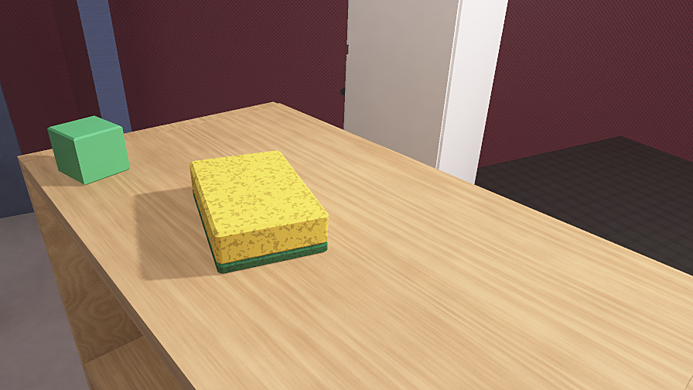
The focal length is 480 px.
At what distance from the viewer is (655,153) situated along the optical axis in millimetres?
1702

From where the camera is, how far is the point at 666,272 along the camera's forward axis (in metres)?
0.283

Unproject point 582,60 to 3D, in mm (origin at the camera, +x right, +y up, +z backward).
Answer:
(1279, 726, -2595)

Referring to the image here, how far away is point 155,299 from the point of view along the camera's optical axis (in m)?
0.245

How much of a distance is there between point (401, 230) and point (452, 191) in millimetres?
73

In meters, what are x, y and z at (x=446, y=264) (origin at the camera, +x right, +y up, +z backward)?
(0.059, -0.041, -0.282)

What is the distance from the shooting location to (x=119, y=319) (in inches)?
19.54

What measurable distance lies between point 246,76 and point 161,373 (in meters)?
2.507

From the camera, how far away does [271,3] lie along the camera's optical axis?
2.597 metres

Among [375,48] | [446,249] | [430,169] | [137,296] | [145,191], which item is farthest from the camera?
[375,48]

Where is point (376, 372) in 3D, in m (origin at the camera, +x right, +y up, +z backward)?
(0.013, -0.078, -0.209)

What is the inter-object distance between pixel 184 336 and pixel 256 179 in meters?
0.117

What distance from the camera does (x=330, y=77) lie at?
2758 millimetres

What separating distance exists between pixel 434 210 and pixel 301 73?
2.546 meters

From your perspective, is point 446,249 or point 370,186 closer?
point 446,249

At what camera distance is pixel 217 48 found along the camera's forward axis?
2736mm

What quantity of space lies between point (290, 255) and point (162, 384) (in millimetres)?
284

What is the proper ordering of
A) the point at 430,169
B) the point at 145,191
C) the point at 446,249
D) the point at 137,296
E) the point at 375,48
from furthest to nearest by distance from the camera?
the point at 375,48, the point at 430,169, the point at 145,191, the point at 446,249, the point at 137,296

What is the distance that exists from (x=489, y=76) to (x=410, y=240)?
0.616 m

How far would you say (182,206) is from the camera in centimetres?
33.0

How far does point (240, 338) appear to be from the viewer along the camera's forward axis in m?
0.224

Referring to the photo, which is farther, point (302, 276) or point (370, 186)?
point (370, 186)
